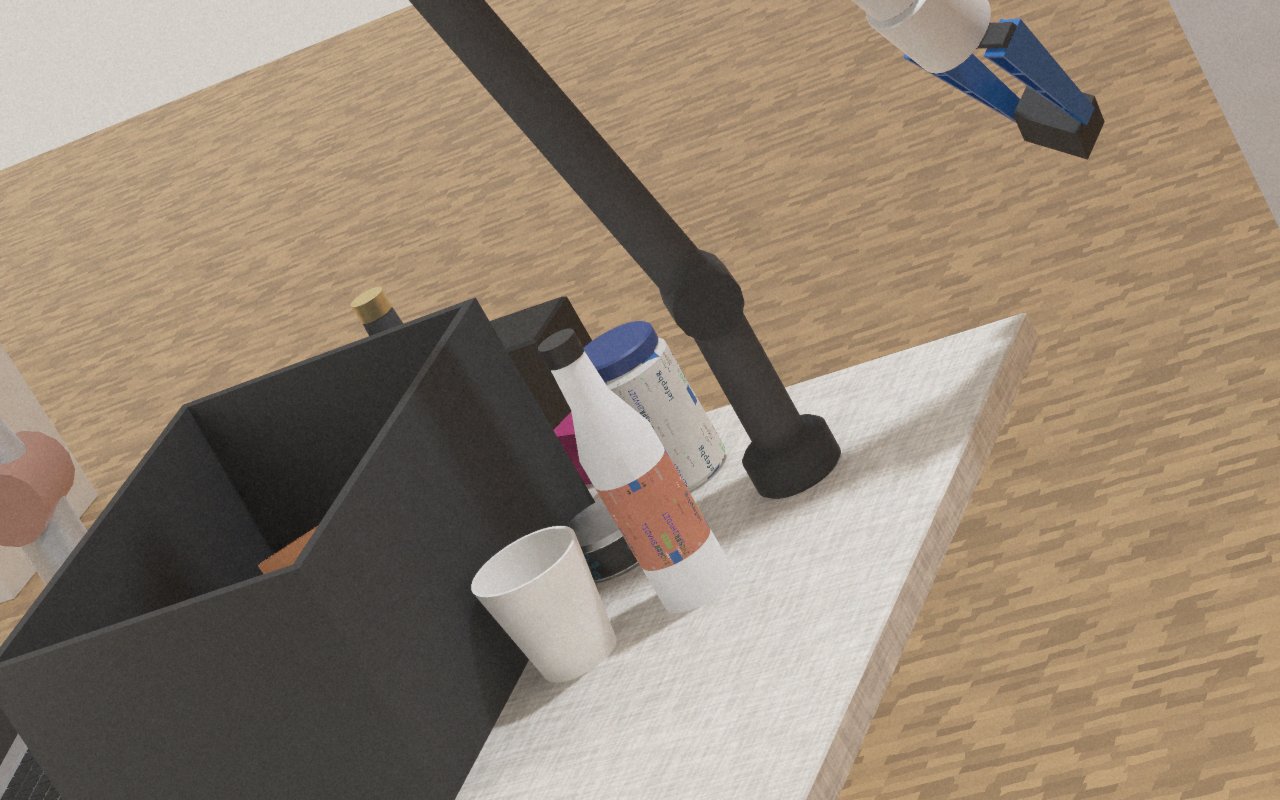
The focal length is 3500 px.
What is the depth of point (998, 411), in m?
2.722
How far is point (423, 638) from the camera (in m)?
2.588
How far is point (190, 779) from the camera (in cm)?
260.7
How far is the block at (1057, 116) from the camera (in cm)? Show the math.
Real span: about 6.7 cm
Edges: (1018, 105), (1100, 130)
Apparent span = sqrt((1100 - 1018)^2 + (130 - 105)^2) = 86 px
Distance = focal length * real span / apparent span = 3500 * 6.7 / 86 = 272.7 cm
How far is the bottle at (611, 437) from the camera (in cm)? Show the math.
Real span: about 23.8 cm
Edges: (552, 334), (707, 602)
Apparent span = sqrt((707 - 552)^2 + (602 - 334)^2) = 310 px
Distance = focal length * real span / apparent span = 3500 * 23.8 / 310 = 268.7 cm
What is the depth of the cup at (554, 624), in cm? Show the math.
Real span: about 11.8 cm
Edges: (513, 542), (580, 675)
Apparent span = sqrt((580 - 513)^2 + (675 - 542)^2) = 149 px
Distance = focal length * real span / apparent span = 3500 * 11.8 / 149 = 277.2 cm
